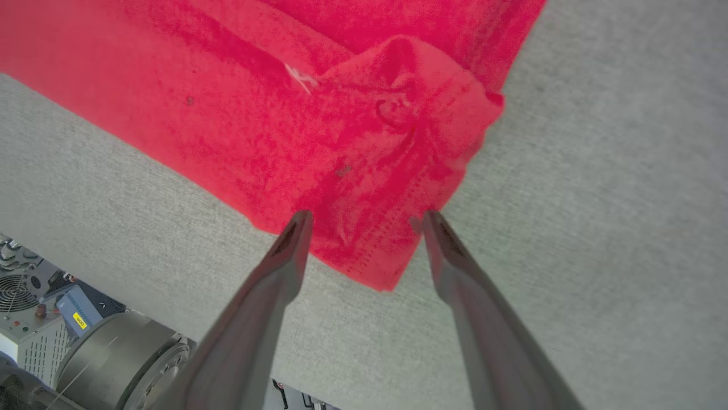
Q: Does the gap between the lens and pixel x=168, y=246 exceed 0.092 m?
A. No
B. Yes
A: B
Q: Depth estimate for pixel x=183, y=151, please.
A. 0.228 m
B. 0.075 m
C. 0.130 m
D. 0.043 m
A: C
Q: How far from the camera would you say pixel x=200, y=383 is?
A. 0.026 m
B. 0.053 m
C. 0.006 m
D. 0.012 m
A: B
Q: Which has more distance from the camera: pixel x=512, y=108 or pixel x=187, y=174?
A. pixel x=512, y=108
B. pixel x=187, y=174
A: B
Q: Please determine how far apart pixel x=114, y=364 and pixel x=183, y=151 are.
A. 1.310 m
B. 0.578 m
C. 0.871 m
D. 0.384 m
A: D
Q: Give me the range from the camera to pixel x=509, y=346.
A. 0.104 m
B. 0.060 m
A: B
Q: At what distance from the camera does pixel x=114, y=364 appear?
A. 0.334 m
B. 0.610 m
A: A
